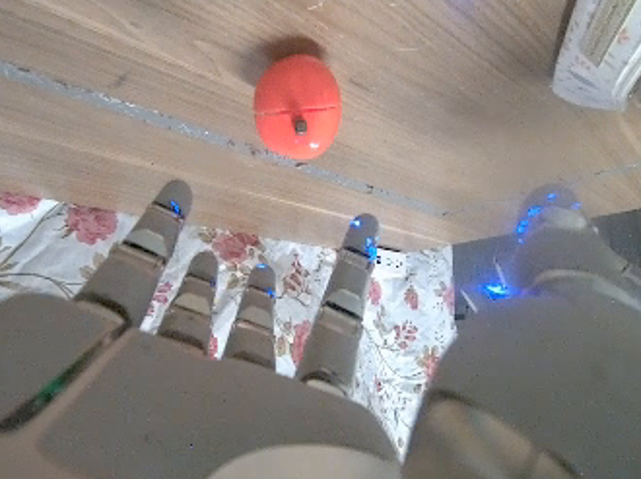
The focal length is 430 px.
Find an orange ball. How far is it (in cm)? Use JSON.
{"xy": [298, 88], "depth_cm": 25.6}
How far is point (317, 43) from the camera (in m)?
0.27
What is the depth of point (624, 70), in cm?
22.2
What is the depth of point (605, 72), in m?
0.24
